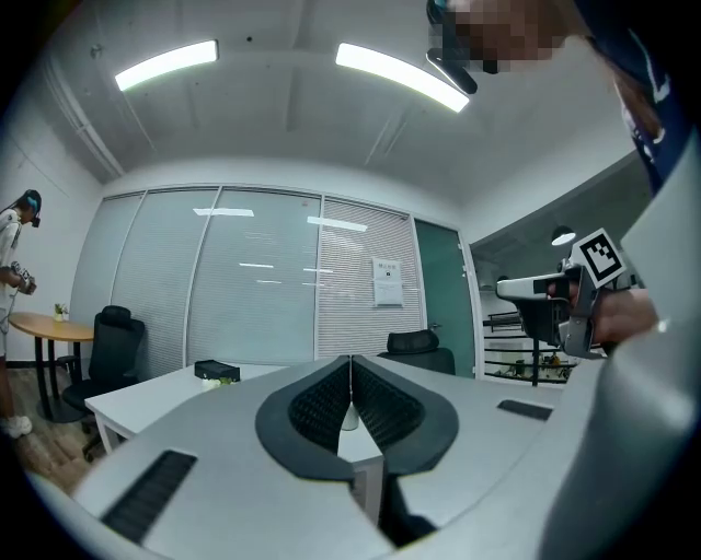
Which lies at a shorter distance from the camera: the point at (x=250, y=258) or the point at (x=446, y=324)?
a) the point at (x=446, y=324) b) the point at (x=250, y=258)
-> b)
I'd like to know which is nearer the camera: the point at (x=409, y=287) or the point at (x=250, y=283).
a) the point at (x=250, y=283) b) the point at (x=409, y=287)
-> a)
Tell me the distance from the viewpoint to the point at (x=388, y=225).
a) 18.0 feet b) 5.9 feet c) 10.3 feet d) 31.3 feet
-> b)
Judging from the image, how far is the point at (x=449, y=258) from the point at (x=409, y=287)?
a) 1.8 feet b) 2.9 feet c) 4.6 feet
-> b)
How far back from the lens is the point at (x=449, y=258)?
a) 10.4 feet b) 6.6 feet
-> b)
